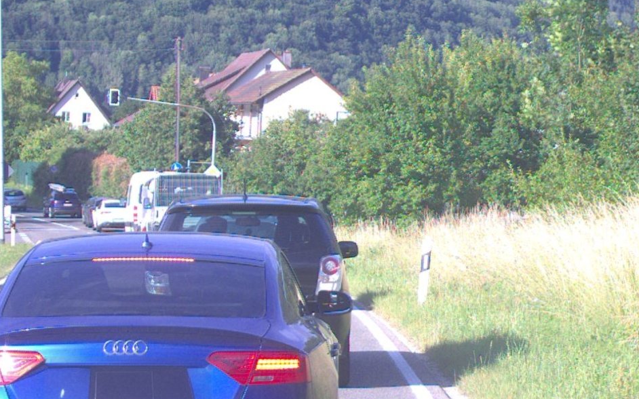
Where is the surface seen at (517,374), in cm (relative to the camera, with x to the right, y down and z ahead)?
(167, 147, 1960)

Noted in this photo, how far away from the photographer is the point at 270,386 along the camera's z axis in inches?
391

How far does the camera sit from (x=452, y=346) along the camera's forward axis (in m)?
24.0

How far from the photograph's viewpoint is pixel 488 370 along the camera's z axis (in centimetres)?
2055

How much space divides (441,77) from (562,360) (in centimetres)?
5304

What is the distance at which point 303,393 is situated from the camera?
32.7 ft

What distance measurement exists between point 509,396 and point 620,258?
25.4 ft

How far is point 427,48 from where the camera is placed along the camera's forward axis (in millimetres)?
73825

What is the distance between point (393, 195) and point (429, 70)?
412 cm

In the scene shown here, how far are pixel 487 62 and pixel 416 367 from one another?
52.4 meters

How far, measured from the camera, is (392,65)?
75.1m

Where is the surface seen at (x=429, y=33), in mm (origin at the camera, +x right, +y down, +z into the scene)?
(3507, -5253, 74094)

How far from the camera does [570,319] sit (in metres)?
25.8

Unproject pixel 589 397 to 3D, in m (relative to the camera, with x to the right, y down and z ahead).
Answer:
(1.86, 1.35, 15.93)

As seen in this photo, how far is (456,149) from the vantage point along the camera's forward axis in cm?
7215

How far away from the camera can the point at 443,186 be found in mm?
71809
